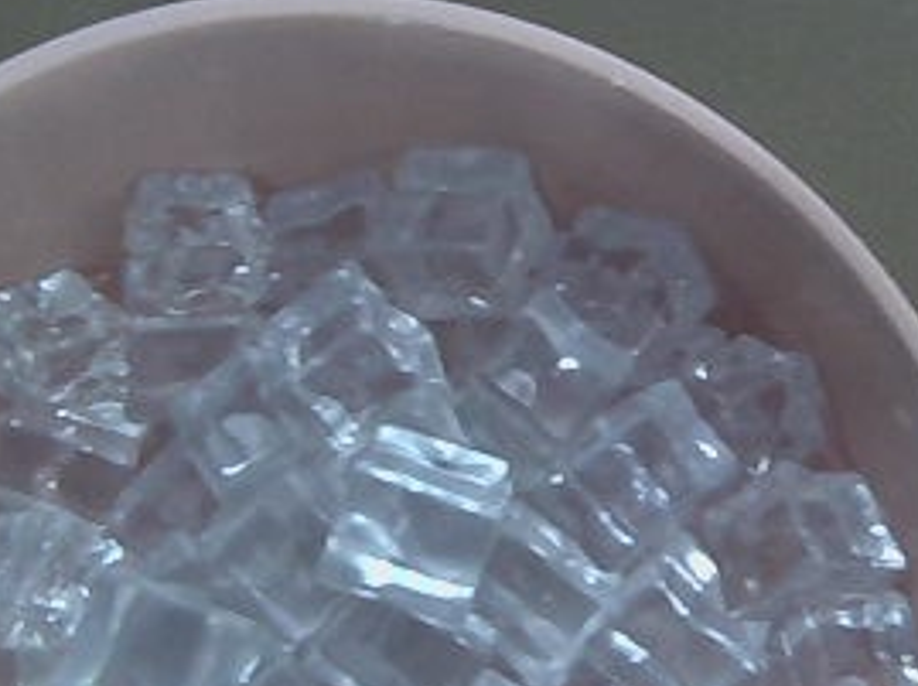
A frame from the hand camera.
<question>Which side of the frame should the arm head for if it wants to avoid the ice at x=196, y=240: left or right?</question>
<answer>Right.</answer>
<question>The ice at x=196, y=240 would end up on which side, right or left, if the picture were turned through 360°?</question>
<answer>Left.</answer>
